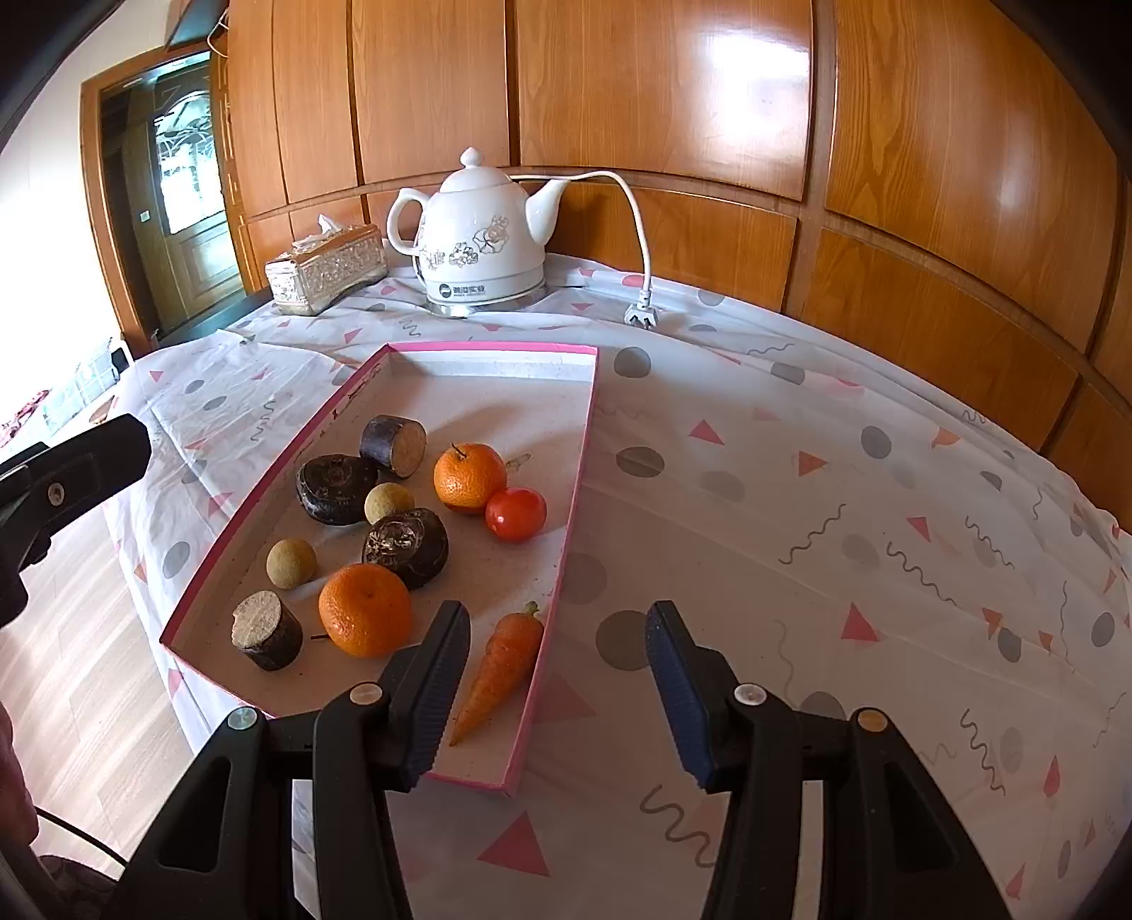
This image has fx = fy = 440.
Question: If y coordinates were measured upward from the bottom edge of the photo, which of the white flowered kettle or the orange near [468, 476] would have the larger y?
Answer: the white flowered kettle

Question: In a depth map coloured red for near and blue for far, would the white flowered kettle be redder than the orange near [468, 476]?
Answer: no

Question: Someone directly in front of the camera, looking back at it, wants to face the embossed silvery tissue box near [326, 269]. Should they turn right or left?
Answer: right

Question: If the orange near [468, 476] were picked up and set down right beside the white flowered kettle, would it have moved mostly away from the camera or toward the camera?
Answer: away from the camera

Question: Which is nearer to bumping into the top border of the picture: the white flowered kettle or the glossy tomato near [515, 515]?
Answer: the white flowered kettle

